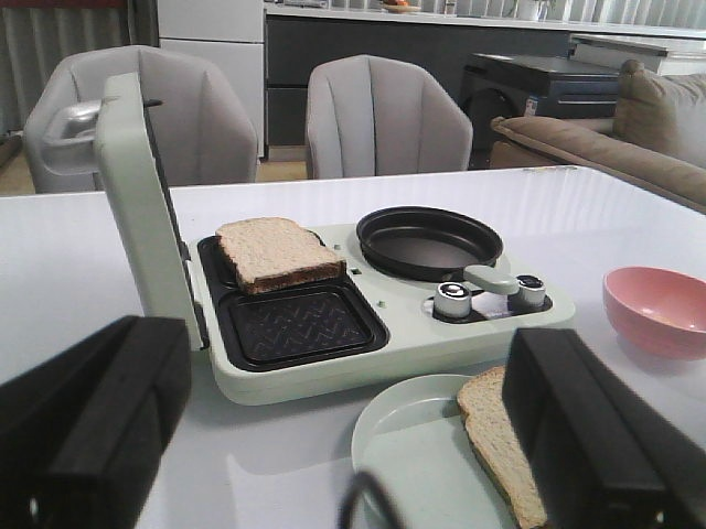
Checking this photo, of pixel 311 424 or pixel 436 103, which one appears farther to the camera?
pixel 436 103

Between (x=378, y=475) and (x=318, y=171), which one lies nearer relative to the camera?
(x=378, y=475)

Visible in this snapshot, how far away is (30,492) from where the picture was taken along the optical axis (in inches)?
2.61

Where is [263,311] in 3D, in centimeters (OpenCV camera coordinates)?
(-8.2, 6.4, 48.7)

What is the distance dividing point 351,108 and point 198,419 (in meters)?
1.127

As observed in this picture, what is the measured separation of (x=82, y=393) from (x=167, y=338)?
0.063 feet

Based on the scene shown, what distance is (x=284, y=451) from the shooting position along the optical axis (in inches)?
16.38

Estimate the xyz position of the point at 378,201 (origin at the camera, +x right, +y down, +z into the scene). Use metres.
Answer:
(0.042, -0.067, 0.920)

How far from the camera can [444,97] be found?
147.5 cm

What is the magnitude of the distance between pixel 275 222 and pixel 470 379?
0.278 m

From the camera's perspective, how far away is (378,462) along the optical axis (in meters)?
0.406

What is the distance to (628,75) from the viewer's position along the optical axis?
190.9 centimetres

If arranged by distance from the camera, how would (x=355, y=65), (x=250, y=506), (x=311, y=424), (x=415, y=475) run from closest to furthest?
1. (x=250, y=506)
2. (x=415, y=475)
3. (x=311, y=424)
4. (x=355, y=65)

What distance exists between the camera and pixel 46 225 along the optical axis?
73.9 cm

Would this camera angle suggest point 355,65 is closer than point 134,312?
No

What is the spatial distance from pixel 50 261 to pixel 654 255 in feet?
2.678

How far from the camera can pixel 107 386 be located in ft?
0.276

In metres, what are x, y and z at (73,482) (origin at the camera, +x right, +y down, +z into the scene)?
(-0.035, 0.030, 0.068)

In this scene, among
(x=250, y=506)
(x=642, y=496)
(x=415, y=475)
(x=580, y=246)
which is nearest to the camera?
(x=642, y=496)

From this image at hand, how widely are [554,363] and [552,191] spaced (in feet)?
3.301

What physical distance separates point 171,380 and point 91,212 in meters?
0.782

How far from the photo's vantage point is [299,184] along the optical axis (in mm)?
964

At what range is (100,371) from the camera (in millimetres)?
87
